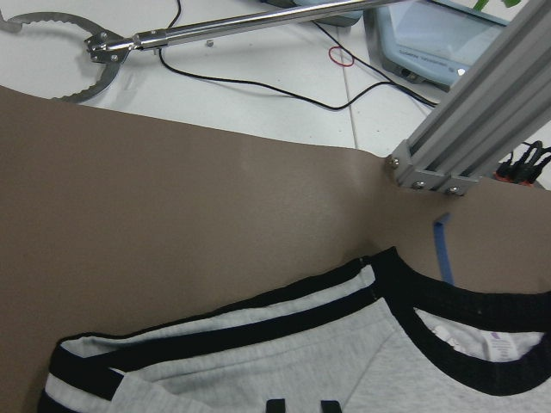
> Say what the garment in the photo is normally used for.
It is normally worn to cover the upper body.
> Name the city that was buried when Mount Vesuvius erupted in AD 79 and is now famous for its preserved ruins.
The city was Pompeii, in what is now Italy.
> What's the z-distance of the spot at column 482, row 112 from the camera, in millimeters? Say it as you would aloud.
Two hundred sixty millimetres
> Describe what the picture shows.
A grey garment with black trim lies on a brown surface beside a metal post, with a metal tool, black cables and a bluish plastic container on the white floor beyond.
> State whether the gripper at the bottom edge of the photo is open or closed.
It is open.
